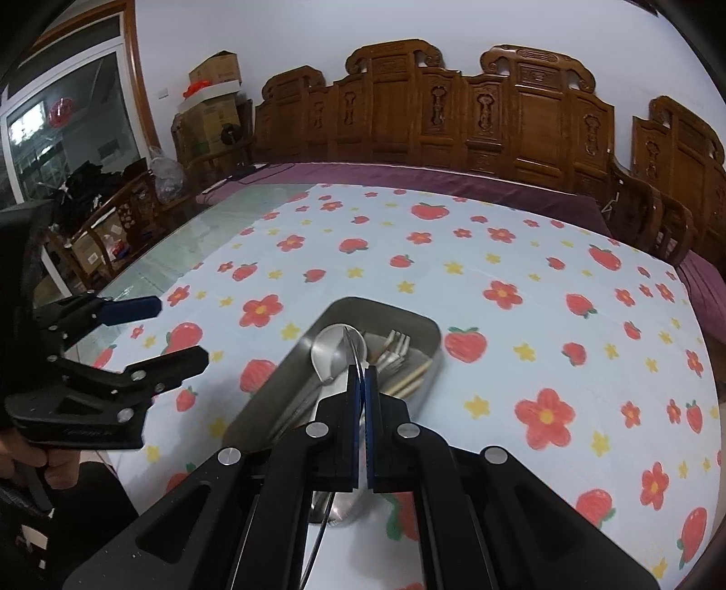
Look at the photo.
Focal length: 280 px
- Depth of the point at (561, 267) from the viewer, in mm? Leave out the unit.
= 375
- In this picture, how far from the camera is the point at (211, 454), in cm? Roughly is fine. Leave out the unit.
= 23
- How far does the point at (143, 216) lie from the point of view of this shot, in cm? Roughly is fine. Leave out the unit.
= 107
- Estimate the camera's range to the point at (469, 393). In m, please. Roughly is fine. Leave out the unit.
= 0.26
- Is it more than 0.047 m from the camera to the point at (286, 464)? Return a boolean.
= true
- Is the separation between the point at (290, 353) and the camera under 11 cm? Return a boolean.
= false
